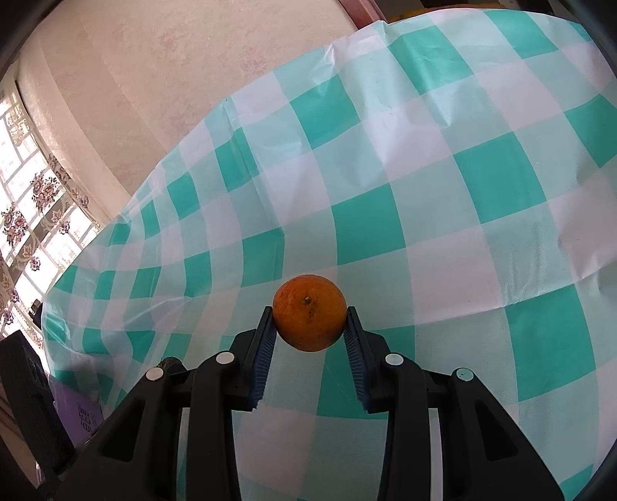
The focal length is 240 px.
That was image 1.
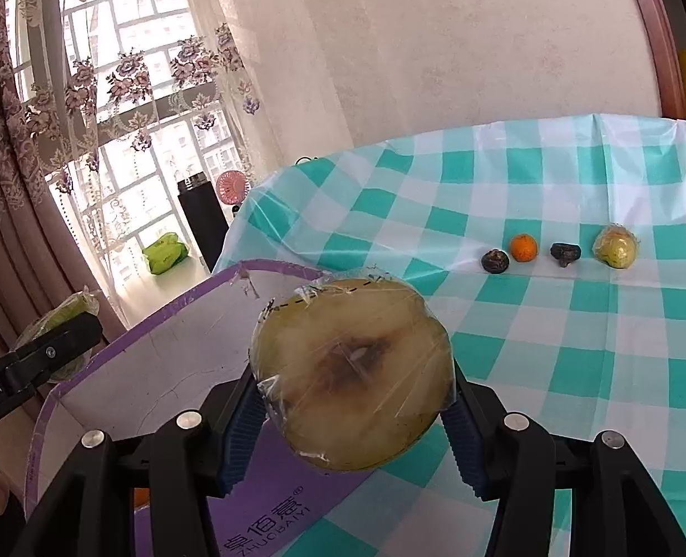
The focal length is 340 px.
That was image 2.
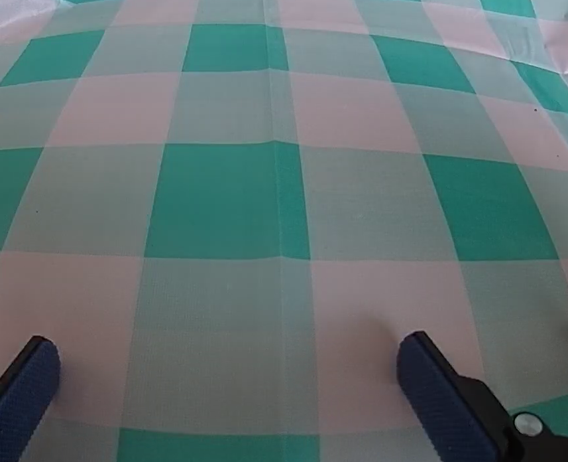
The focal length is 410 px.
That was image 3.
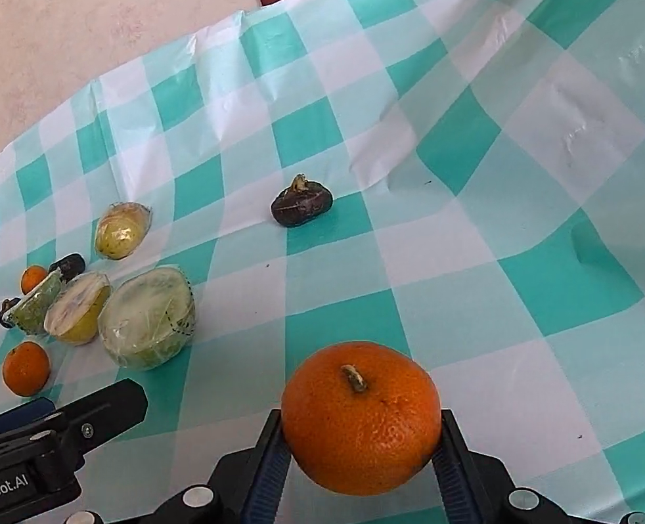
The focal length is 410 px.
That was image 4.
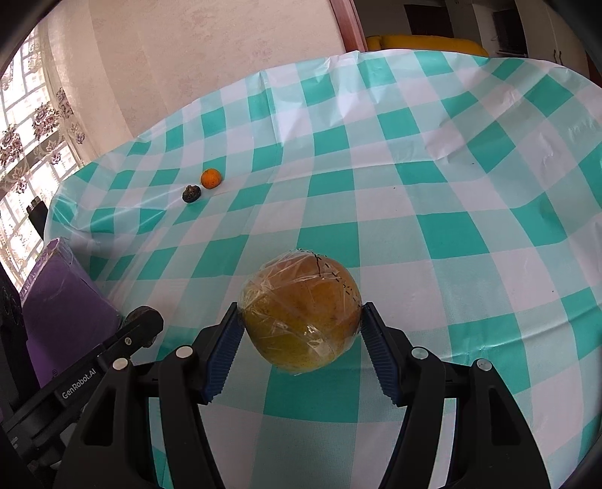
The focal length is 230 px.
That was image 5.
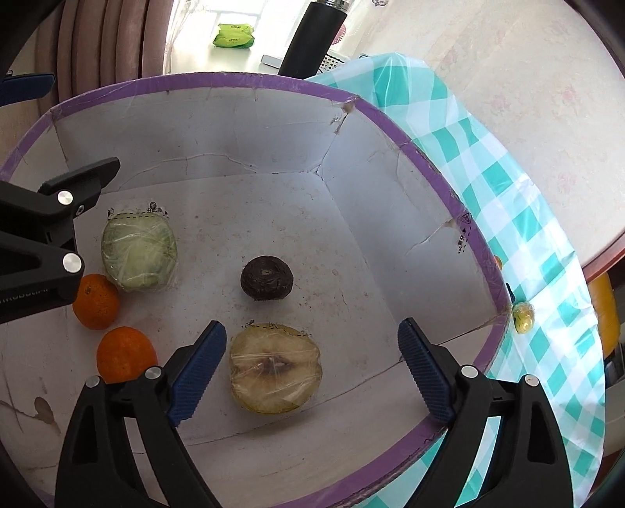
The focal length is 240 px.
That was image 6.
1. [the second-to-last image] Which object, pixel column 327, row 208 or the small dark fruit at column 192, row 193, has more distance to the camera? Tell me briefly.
I think the small dark fruit at column 192, row 193.
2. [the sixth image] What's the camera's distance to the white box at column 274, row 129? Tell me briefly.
The depth is 21.9 cm.
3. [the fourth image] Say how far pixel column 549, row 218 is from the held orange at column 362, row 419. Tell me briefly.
approx 15.8 cm
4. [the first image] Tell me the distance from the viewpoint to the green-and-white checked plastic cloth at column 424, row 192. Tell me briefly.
15.8 cm from the camera.
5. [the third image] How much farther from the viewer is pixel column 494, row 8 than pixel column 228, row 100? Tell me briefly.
8.9 cm more distance.
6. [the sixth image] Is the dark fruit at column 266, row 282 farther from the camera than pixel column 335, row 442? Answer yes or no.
yes
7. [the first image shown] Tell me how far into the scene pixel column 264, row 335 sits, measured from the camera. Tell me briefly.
Maybe 9.8 cm.
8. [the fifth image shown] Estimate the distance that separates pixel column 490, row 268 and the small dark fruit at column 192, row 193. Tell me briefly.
Somewhere around 42.8 cm.
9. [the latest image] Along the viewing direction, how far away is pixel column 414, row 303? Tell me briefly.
Approximately 20.7 cm.
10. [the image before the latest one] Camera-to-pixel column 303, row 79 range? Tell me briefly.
Maybe 34.3 cm.
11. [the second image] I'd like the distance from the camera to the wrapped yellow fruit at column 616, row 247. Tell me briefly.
31.9 cm.
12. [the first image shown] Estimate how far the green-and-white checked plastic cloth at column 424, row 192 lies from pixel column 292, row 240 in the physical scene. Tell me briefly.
Around 13.0 cm.
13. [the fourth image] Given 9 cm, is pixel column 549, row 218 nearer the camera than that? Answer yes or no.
no
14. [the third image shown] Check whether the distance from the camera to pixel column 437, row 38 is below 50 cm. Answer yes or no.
yes
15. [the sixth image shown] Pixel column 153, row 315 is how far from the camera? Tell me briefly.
Maybe 15.2 cm.
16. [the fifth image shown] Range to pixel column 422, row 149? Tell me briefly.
I'd say 27.8 cm.
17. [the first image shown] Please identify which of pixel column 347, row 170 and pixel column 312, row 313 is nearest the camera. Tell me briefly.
Should be pixel column 312, row 313.
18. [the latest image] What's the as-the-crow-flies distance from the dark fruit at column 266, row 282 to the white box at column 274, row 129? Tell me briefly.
Somewhere around 15.7 cm.
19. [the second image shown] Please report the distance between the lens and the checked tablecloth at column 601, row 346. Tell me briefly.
I'd estimate 24.9 cm.
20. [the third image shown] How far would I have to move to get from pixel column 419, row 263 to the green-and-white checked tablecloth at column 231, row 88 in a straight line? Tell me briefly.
Best guess: 12.2 cm.
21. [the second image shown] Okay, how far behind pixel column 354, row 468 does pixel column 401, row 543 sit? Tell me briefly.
Close to 9.0 cm.
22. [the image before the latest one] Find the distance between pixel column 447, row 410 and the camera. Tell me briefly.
I'd estimate 9.0 cm.
